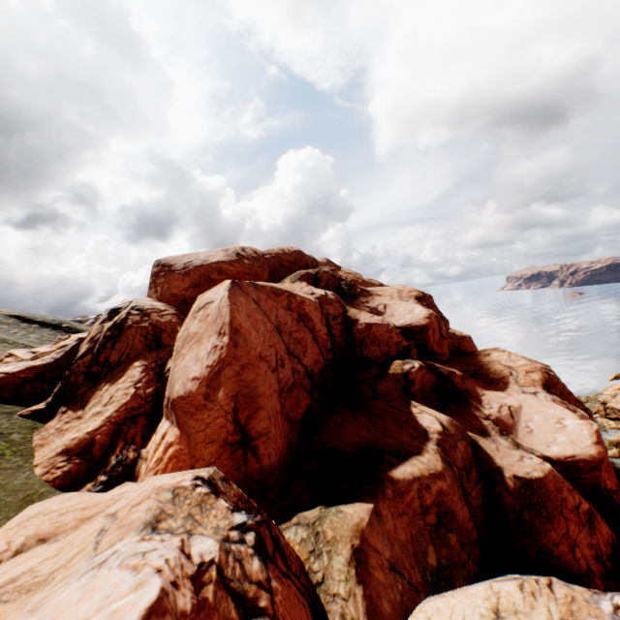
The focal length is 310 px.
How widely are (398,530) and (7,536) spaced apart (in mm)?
16237

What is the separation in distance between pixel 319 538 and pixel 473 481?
1201 cm

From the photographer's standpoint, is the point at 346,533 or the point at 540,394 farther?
the point at 540,394

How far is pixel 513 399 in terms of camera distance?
25.9 meters

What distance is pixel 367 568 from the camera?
10016mm

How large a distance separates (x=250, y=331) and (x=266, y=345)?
196 cm

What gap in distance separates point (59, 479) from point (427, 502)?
22376 mm

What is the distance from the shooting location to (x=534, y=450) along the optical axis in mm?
21391

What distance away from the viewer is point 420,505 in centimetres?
1450

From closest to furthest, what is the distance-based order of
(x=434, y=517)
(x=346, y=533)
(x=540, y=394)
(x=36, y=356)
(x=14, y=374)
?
(x=346, y=533) < (x=434, y=517) < (x=540, y=394) < (x=14, y=374) < (x=36, y=356)

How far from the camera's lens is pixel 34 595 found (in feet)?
24.3

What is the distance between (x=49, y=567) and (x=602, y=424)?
59.2m

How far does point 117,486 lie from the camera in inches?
760

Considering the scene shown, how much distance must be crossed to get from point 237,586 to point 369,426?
13736mm

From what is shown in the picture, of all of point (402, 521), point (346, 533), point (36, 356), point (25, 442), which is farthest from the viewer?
point (36, 356)

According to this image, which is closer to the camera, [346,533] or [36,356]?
[346,533]

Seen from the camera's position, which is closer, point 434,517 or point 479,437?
point 434,517

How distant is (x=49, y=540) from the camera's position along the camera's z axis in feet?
43.1

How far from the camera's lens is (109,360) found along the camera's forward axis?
2670cm

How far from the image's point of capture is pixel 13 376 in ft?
95.4

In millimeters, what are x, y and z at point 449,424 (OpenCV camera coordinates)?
(9228, 7620, 20578)

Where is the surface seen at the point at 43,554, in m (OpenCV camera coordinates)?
(-8.43, 7.73, 9.80)

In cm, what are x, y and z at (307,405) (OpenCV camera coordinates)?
(-17, 655, 2128)
